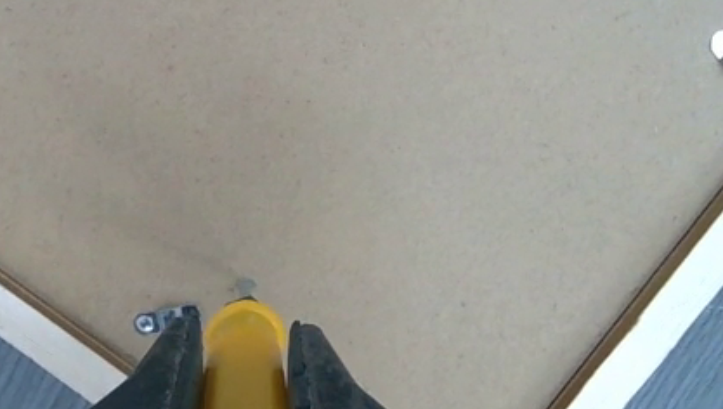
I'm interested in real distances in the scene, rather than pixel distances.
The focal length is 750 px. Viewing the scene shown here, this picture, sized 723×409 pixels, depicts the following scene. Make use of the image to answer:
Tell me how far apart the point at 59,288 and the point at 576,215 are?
169mm

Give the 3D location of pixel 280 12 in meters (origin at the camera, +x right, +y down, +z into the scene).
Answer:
(-0.026, -0.060, 0.239)

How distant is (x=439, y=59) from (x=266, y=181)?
0.066 metres

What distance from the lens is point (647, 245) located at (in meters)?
0.250

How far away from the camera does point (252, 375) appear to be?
0.388 ft

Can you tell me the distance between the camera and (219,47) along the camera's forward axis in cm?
23.8

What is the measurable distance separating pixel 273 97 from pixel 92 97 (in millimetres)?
59

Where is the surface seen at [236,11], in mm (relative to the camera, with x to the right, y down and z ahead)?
(-40, -61, 238)

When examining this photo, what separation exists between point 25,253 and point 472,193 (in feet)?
0.485

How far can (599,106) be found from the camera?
9.73 inches

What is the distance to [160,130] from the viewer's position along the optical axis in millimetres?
238

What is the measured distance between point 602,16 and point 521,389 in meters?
0.120

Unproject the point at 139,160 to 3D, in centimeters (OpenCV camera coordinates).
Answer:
(-7.2, -1.4, 23.8)

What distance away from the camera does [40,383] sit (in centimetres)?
24.8

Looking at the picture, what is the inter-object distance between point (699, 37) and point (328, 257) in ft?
0.433

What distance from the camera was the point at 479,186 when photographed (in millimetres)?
246

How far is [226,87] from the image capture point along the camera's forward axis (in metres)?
0.239

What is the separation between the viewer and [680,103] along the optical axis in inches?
9.80
